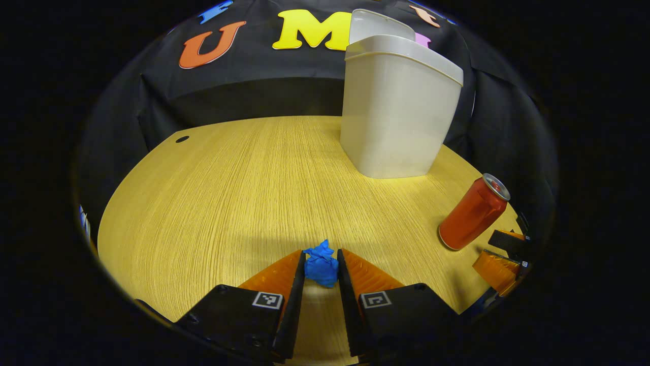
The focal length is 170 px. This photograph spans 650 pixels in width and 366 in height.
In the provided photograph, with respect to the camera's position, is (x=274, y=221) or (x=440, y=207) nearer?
(x=274, y=221)

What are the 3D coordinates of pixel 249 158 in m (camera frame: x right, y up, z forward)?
(-0.152, 0.067, 0.301)

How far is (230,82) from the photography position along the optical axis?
37.9 cm

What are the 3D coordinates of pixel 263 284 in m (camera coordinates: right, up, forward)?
(-0.040, -0.071, 0.083)

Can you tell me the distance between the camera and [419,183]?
265 mm

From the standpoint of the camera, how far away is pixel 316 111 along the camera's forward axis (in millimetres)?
542

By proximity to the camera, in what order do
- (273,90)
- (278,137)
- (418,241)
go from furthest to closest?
(273,90) > (278,137) > (418,241)

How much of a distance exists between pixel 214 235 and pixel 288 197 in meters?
0.117

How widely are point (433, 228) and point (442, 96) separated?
22.0 centimetres

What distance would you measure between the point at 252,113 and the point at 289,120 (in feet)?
0.503

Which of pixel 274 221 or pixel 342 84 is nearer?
pixel 274 221

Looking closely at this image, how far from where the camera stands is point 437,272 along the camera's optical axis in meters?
0.132

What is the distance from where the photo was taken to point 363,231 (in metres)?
0.183

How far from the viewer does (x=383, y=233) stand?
7.11 inches

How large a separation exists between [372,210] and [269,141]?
0.307m

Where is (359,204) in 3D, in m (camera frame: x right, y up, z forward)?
(0.048, -0.026, 0.219)

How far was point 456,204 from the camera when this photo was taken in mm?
225

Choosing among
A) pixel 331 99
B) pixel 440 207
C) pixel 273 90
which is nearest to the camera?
pixel 440 207

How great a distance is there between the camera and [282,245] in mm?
162

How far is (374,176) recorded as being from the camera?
26.1cm

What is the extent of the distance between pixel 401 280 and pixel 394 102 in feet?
0.777

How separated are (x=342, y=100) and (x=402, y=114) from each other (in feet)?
1.412
